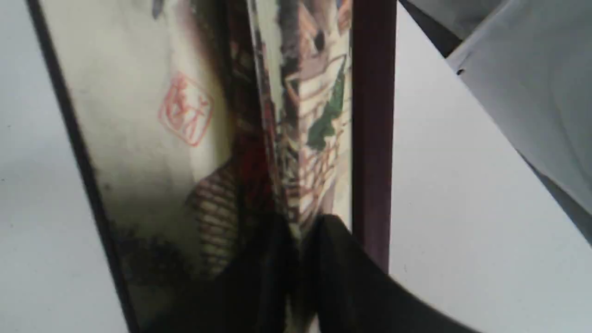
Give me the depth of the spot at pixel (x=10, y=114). Close to 20.5 centimeters.
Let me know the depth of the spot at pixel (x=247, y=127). Roughly 11.6 centimeters.
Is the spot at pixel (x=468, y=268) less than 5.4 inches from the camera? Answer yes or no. No
